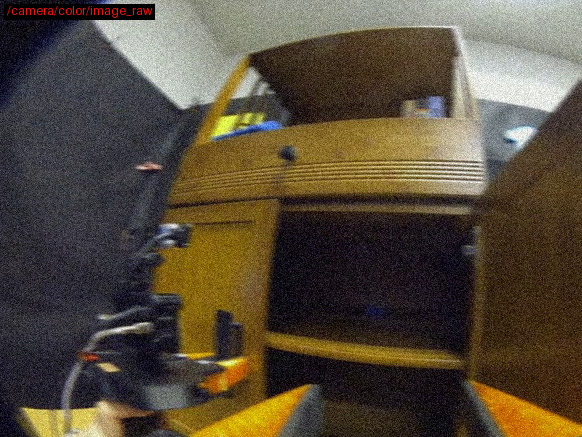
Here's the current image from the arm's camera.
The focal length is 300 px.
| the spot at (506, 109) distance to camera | 89.3 centimeters. |
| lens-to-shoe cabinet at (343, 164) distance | 40.7 centimeters. |
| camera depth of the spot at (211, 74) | 207.2 centimeters. |
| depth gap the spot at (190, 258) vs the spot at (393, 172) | 11.0 centimeters. |
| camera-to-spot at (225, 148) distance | 53.6 centimeters. |
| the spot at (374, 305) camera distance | 67.6 centimeters. |
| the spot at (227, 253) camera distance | 44.6 centimeters. |
